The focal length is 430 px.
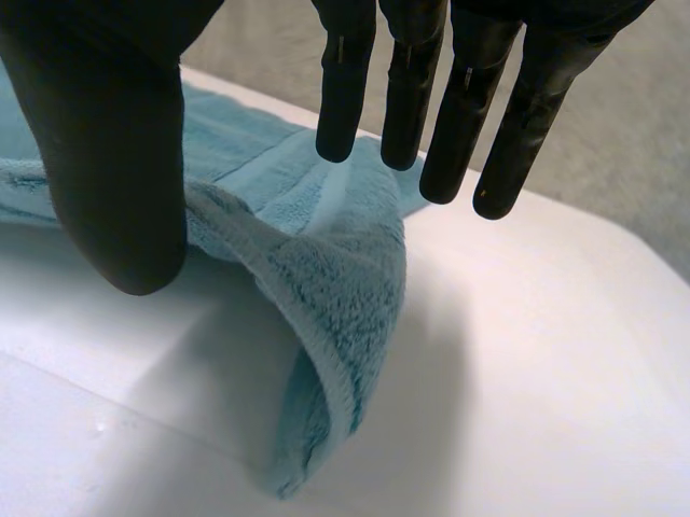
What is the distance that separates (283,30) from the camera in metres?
0.590

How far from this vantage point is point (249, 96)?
606 millimetres

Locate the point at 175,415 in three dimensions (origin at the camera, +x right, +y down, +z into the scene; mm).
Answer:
(-79, 76, 201)

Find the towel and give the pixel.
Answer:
[325,281]

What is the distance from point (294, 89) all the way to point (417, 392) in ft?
1.639

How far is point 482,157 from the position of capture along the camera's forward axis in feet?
1.927

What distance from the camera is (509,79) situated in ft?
1.767

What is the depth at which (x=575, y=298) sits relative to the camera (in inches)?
15.40

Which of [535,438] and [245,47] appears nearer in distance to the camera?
[535,438]

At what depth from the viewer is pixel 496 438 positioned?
9.56 inches

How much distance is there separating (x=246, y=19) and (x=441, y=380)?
564mm

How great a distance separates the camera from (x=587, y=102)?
0.529 m

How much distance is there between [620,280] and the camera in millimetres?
452

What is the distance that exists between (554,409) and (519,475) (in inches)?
2.58

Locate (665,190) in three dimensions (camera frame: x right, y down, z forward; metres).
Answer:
(0.421, -0.084, 0.545)

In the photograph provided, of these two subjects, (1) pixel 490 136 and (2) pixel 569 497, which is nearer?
(2) pixel 569 497

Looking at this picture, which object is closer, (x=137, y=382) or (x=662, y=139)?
(x=137, y=382)

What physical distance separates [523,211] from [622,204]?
0.161 m
